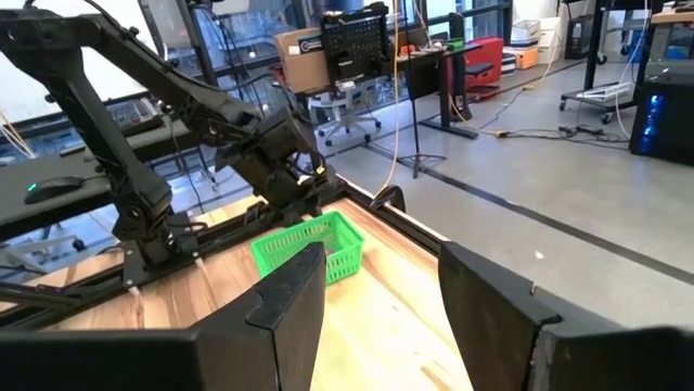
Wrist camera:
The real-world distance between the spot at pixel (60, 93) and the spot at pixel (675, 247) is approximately 224 cm.
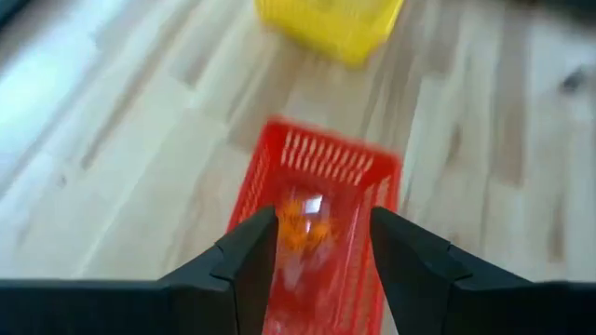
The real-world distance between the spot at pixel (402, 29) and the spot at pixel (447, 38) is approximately 6 cm.
